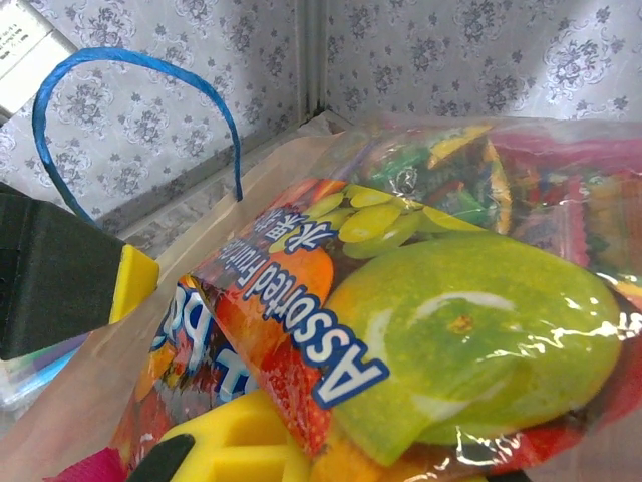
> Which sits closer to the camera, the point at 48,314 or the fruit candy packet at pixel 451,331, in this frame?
The nearer to the camera, of the point at 48,314 and the fruit candy packet at pixel 451,331, is the fruit candy packet at pixel 451,331.
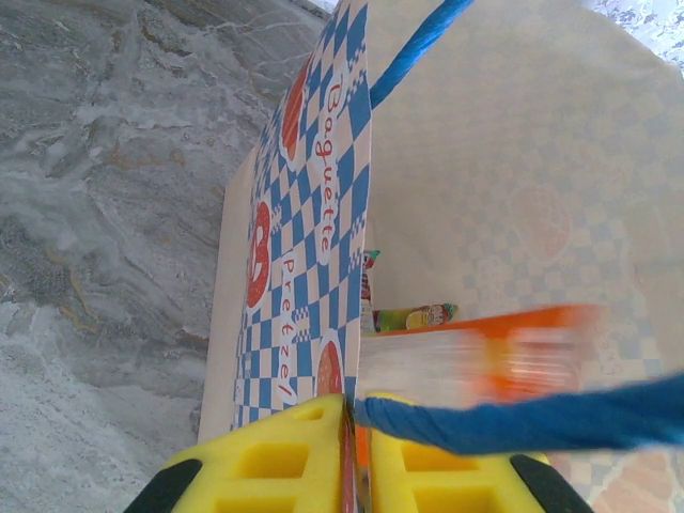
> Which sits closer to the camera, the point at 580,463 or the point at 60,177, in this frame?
The nearer to the camera, of the point at 580,463 and the point at 60,177, is the point at 580,463.
